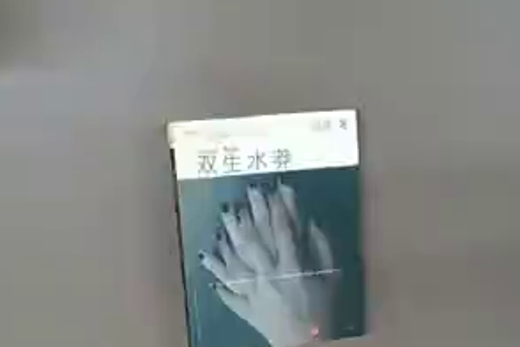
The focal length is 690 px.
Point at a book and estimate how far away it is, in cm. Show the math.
Position in the image: (266, 185)
Endpoints: (181, 240), (361, 227)
Size in the image = √((361 - 181)² + (240 - 227)²) = 180 px
Real size ≈ 16.3 cm
Distance = focal length · real size / size in the image = 690 · 16.3 / 180 = 62.5 cm
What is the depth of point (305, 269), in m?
0.621
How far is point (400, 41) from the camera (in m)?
0.608
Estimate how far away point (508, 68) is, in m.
0.608
